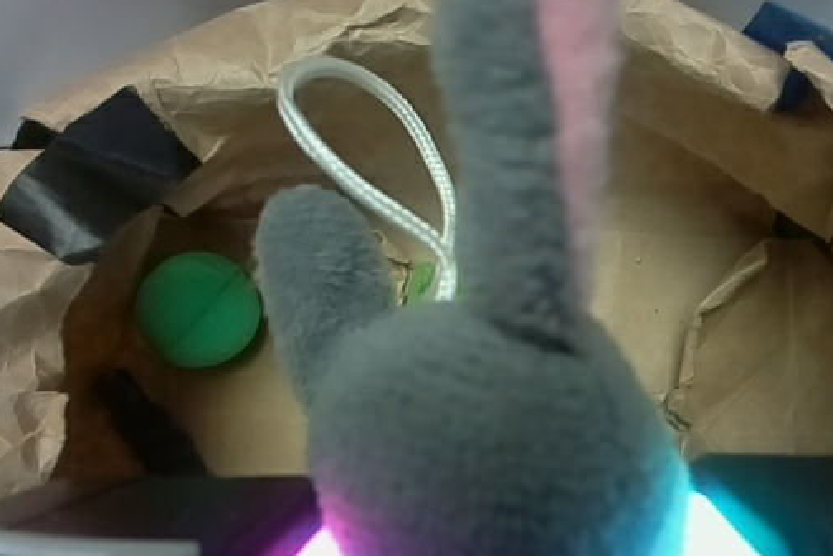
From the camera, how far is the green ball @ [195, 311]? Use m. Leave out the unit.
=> 0.176
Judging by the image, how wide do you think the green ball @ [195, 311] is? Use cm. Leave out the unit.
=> 3.8
